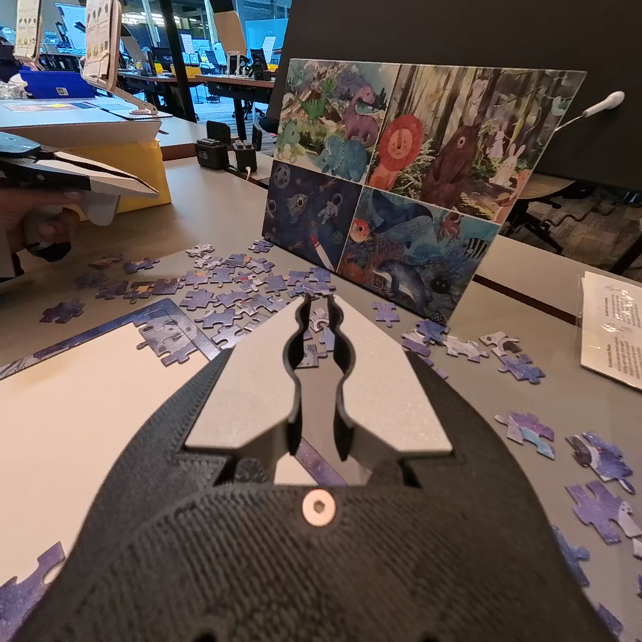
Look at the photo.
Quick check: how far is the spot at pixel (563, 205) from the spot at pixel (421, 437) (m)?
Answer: Approximately 3.51 m
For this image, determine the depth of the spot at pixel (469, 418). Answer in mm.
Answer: Approximately 71 mm
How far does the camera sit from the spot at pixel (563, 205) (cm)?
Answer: Approximately 253 cm
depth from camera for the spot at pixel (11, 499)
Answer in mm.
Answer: Approximately 168 mm
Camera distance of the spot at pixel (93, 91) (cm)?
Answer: Approximately 149 cm
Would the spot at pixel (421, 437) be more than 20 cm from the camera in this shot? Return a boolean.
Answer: False
